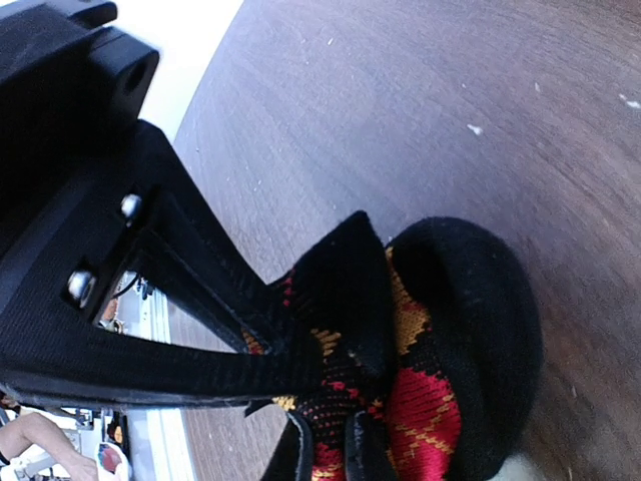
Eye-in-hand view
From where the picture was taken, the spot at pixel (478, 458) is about 6.4 cm away.
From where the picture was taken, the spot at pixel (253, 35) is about 27.4 cm away.
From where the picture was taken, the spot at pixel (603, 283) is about 5.5 cm away.
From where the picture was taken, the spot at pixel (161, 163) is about 7.4 cm away.
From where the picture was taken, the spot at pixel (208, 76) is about 37.9 cm away.
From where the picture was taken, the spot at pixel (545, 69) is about 7.2 cm away.
